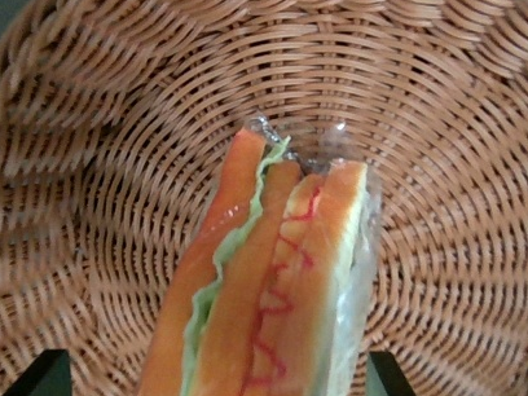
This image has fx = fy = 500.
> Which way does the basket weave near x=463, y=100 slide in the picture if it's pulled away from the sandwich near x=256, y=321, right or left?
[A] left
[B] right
[B]
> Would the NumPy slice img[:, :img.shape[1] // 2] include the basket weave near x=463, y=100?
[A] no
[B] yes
[A]
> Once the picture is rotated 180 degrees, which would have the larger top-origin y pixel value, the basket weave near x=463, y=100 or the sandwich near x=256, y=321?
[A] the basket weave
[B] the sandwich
[A]
